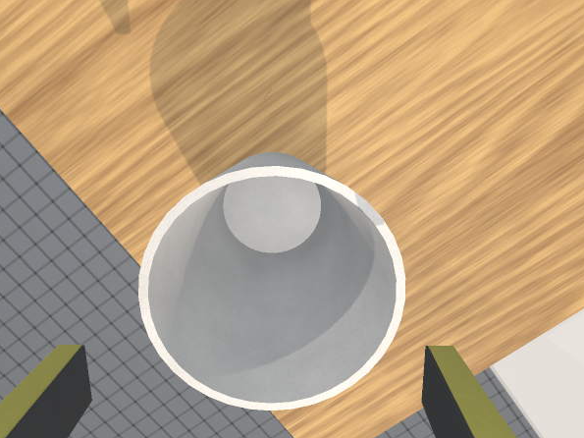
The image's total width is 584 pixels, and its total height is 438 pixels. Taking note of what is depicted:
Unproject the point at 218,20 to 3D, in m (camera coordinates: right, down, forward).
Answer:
(-0.037, -0.099, 0.221)

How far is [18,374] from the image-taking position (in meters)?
0.982

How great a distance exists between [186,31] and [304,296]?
0.142 m

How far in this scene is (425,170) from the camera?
24.8 cm

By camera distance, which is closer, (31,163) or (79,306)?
(31,163)

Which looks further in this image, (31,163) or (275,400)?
(31,163)

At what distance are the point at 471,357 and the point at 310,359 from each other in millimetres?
158

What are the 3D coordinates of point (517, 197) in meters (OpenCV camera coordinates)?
(0.128, -0.012, 0.255)

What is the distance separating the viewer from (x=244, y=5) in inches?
8.63

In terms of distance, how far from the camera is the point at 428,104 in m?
0.238

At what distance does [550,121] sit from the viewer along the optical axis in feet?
0.798

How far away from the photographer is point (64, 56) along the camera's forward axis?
222mm

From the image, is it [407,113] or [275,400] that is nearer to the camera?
[275,400]

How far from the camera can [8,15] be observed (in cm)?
21.6

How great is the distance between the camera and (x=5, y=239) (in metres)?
0.891

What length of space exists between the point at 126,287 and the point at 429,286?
0.794 m

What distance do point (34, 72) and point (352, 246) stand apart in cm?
18.1
